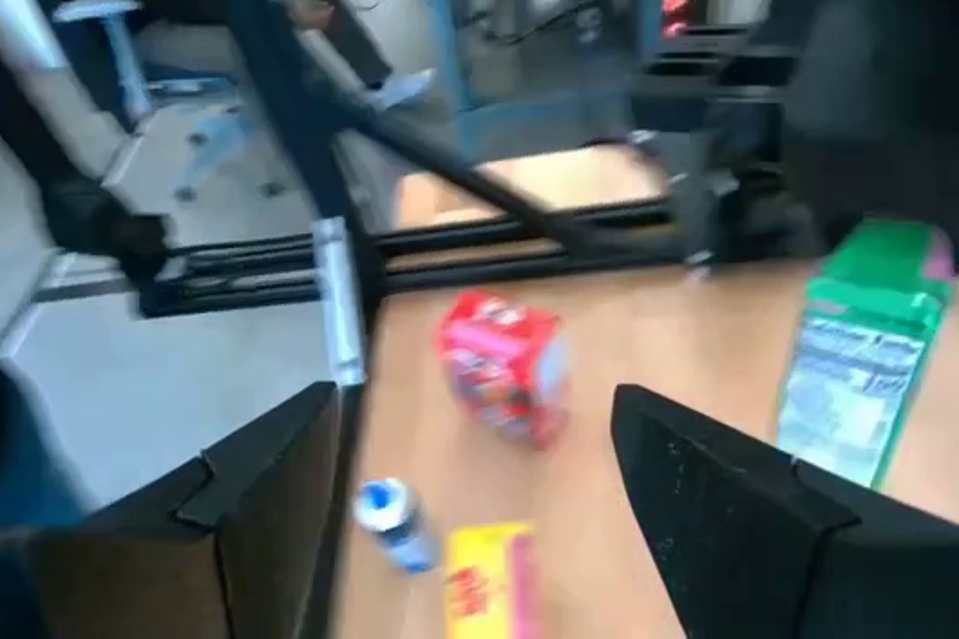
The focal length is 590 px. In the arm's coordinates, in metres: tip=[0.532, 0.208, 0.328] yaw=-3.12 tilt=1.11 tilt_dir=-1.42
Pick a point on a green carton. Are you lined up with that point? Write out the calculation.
Green carton: pixel (882, 285)
Going straight down, the gripper lands: below the picture
Offset right in the picture ≈ 0.120 m
Offset up in the picture ≈ 0.069 m
Picture right, in the arm's axes = (cos(yaw), sin(yaw)) = (cos(-3.12), sin(-3.12)) = (-1.000, -0.022)
Picture up, in the arm's axes = (-sin(yaw), cos(yaw)) = (0.022, -1.000)
Move = offset right · picture right + offset up · picture up = 0.120 · (-1.000, -0.022) + 0.069 · (0.022, -1.000) = (-0.118, -0.072) m
New position = tip + move = (0.532, 0.208) + (-0.118, -0.072) = (0.414, 0.136) m
Length of the move = √((-0.118)² + (-0.072)²) = 0.138 m
Lined up (within 0.02 m)? 0.138 ≥ 0.02, so no
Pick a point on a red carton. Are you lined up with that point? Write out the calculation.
Red carton: pixel (503, 355)
Going straight down, the gripper lands: below the picture
Offset right in the picture ≈ -0.015 m
Offset up in the picture ≈ 0.172 m
Picture right, in the arm's axes = (cos(yaw), sin(yaw)) = (cos(-3.12), sin(-3.12)) = (-1.000, -0.022)
Picture up, in the arm's axes = (-sin(yaw), cos(yaw)) = (0.022, -1.000)
Move = offset right · picture right + offset up · picture up = -0.015 · (-1.000, -0.022) + 0.172 · (0.022, -1.000) = (0.019, -0.172) m
New position = tip + move = (0.532, 0.208) + (0.019, -0.172) = (0.551, 0.036) m
Length of the move = √(0.019² + (-0.172)²) = 0.173 m
Lined up (within 0.02 m)? 0.173 ≥ 0.02, so no
